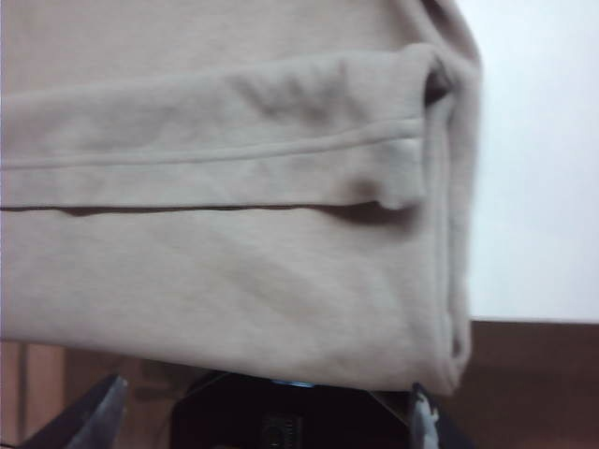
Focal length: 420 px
Tell me the distance between the camera and the hem at (216, 154). Tell me briefly. -> It's 7.2 inches away.
Work out how far the surface at (401, 166) is from the camera's viewpoint. Tell me briefly. -> About 5.9 inches.
From where this photo was taken, how far away is the surface at (167, 29)? Tell me briefly. -> Looks like 7.8 inches.
Please determine how far apart the surface at (430, 23) and the hem at (216, 154) are. Tell me briefly. -> It comes to 3.9 inches.
